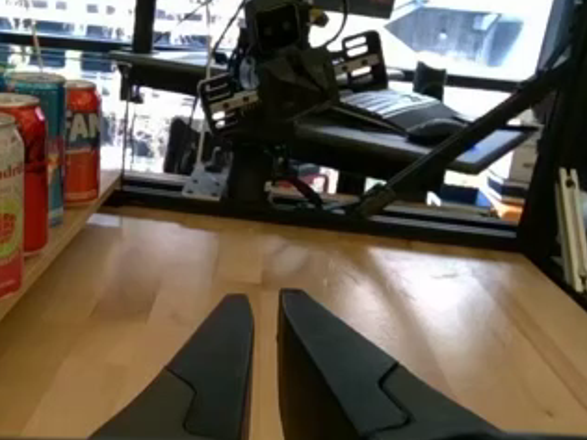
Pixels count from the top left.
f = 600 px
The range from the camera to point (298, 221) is 0.768 m.
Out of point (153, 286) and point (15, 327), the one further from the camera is point (153, 286).
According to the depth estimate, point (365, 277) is 0.643 m from the camera.
